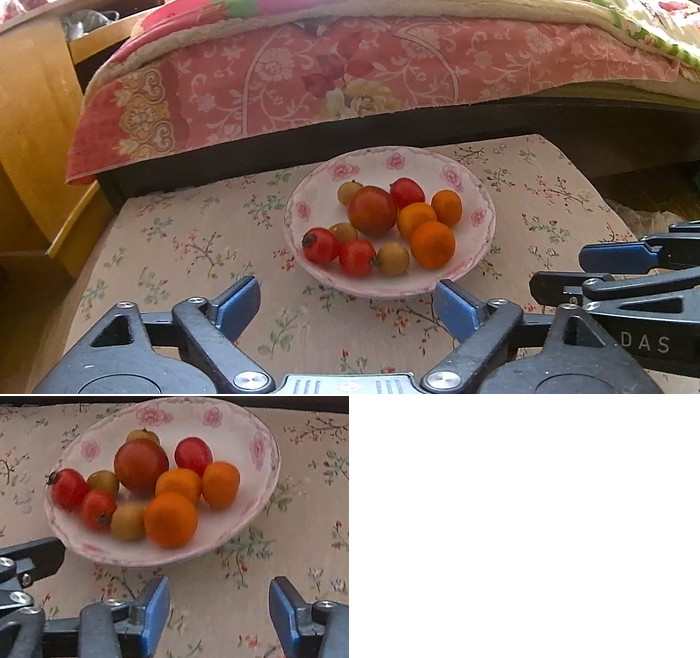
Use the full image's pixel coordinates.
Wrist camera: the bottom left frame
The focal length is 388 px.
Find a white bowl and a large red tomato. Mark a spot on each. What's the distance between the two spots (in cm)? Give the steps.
White bowl: pixel (253, 441), depth ≈ 30.2 cm
Large red tomato: pixel (141, 465), depth ≈ 28.1 cm
Difference in the image plane ≈ 8.7 cm
Depth difference = 30.2 − 28.1 = 2.1 cm
Total distance = √(difference in the image plane² + depth difference²) = √(8.7² + 2.1²) = 8.9 cm
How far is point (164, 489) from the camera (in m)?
0.266
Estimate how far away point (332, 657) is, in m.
0.071
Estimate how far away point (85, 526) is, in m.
0.271
